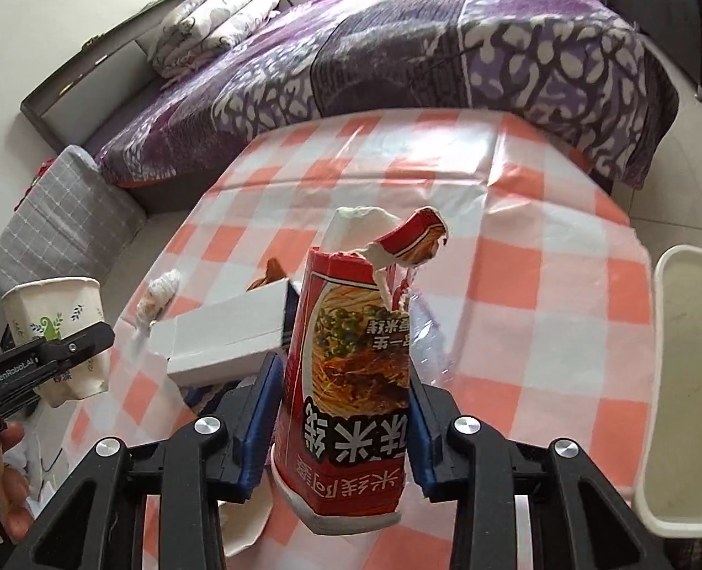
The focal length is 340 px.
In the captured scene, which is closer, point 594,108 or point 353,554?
point 353,554

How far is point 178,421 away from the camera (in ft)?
0.936

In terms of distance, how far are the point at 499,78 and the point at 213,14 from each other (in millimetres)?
1567

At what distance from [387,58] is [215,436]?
0.519 meters

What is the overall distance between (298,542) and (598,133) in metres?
0.539

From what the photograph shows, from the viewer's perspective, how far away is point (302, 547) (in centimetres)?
18.4

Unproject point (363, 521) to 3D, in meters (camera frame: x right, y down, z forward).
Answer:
(0.005, 0.076, 0.091)

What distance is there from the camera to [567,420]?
0.170 m

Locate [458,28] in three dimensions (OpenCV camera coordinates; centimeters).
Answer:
(15.5, -35.8, 36.1)

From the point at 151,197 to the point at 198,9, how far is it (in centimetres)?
100.0

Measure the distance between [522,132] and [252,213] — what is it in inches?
13.86

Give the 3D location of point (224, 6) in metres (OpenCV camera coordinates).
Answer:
(-0.622, -1.394, 1.189)

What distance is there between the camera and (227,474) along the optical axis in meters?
0.064

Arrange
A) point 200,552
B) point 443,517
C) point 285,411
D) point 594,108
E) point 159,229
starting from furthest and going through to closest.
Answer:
point 159,229 > point 594,108 > point 443,517 > point 285,411 > point 200,552

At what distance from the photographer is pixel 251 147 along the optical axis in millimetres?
563

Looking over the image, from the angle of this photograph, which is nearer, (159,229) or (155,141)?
(155,141)

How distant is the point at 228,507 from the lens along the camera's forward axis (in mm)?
205

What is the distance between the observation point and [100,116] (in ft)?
4.029

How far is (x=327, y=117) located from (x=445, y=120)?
0.233m

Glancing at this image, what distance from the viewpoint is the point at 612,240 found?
0.717ft

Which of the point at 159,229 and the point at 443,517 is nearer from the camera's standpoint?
the point at 443,517

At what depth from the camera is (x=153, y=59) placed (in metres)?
1.329

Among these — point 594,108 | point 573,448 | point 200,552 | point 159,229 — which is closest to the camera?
point 200,552
